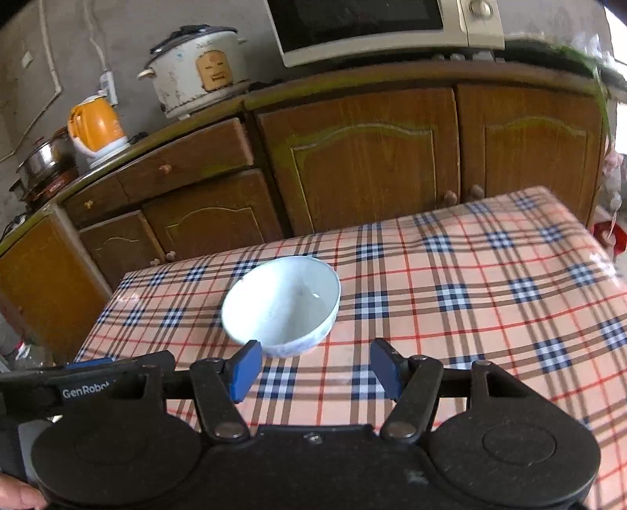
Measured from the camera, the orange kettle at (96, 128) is 63.7 centimeters away.
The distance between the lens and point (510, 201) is 43.8 centimeters.
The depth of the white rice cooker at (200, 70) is 55.3 centimeters.
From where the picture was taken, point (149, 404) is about 6.1 centimeters away.
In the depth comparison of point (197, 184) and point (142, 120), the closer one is point (197, 184).
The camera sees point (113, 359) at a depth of 37.7 centimeters.
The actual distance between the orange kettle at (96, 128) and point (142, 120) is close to 37.3 centimeters.
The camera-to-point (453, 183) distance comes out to 50.3 centimeters.
